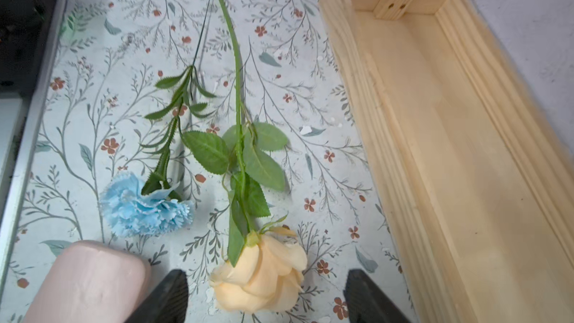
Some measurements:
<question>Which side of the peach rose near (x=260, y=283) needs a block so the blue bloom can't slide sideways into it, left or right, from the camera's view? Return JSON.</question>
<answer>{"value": "left"}</answer>
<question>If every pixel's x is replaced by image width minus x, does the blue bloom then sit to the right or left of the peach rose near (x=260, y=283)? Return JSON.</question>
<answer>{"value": "right"}</answer>
